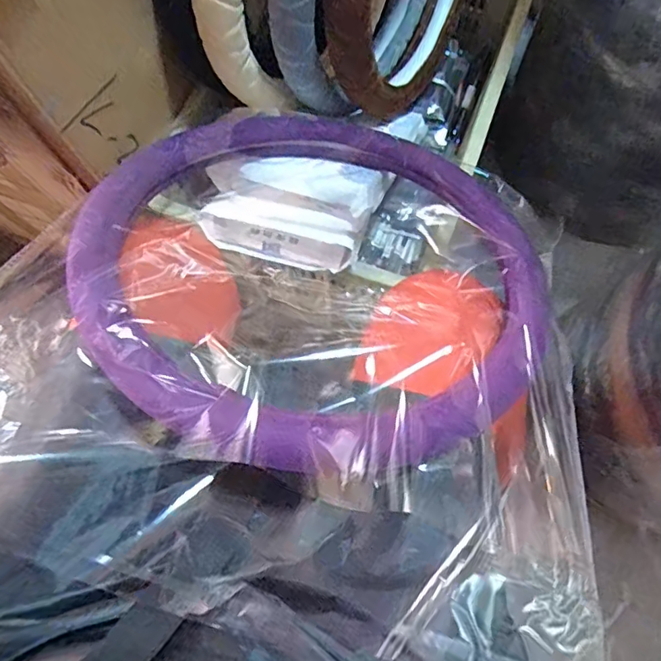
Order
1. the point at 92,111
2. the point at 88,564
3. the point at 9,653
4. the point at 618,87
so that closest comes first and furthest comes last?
the point at 9,653 → the point at 88,564 → the point at 92,111 → the point at 618,87

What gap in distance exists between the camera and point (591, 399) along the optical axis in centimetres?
63.3

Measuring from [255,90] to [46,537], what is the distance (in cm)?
46.1

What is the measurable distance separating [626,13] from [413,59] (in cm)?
25.3

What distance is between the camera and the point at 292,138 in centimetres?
52.0

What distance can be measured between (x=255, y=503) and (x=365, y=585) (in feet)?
0.287

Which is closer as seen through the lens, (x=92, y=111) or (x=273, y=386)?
(x=273, y=386)

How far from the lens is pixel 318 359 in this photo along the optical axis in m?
0.377

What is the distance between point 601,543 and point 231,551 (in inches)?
23.49

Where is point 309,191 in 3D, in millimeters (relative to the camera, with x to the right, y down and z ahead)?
(-19, -131, 504)

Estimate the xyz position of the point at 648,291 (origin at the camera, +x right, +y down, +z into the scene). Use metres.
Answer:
(0.323, -0.040, 0.542)

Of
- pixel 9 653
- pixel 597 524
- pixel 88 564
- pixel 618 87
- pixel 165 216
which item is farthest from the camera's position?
pixel 597 524

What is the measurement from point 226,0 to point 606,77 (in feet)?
1.452

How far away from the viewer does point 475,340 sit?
394 millimetres

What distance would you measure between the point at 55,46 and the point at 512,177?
694 millimetres

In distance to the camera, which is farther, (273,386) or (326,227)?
(326,227)

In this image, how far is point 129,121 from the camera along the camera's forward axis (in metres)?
0.552

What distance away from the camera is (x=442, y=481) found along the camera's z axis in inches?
13.54

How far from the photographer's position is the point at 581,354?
0.672 metres

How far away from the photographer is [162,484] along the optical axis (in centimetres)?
34.8

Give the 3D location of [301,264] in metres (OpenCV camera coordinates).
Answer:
(-0.030, -0.067, 0.540)

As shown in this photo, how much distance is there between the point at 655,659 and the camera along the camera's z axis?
2.302 ft

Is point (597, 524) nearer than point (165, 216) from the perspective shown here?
No
